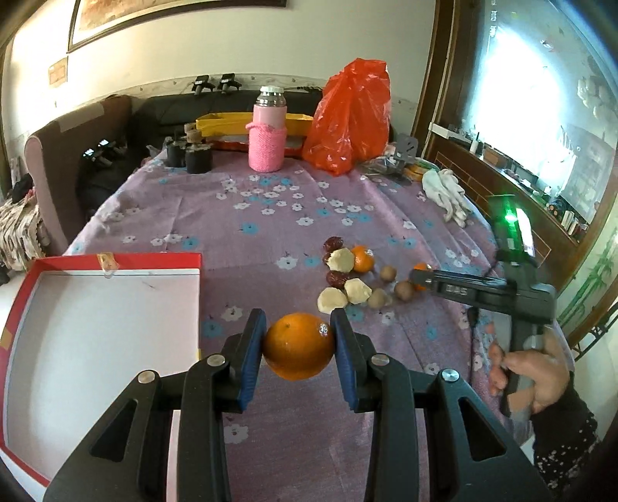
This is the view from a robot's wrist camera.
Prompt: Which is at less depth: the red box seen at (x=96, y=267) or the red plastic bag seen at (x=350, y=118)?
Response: the red box

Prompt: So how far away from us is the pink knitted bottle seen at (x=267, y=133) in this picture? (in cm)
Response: 43.0 cm

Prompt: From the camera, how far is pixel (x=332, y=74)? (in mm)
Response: 1409 mm

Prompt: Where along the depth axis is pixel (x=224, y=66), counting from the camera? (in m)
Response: 1.264 m

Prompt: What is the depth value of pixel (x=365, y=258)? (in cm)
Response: 28.4 cm

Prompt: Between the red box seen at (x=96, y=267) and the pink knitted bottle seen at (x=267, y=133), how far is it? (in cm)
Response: 38.2 cm

